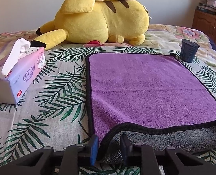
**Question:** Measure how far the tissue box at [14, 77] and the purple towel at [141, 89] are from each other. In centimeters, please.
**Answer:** It comes to 22.7 cm.

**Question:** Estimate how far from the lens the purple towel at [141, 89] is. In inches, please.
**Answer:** Roughly 10.7 in from the viewpoint.

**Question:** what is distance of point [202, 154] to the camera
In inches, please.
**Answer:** Looks like 6.3 in.

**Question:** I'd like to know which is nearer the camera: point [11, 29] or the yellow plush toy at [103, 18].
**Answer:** Going with the yellow plush toy at [103, 18].

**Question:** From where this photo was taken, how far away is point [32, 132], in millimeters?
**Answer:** Depth: 176 mm.

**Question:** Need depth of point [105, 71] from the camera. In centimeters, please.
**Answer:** The camera is 32.2 cm from point [105, 71].

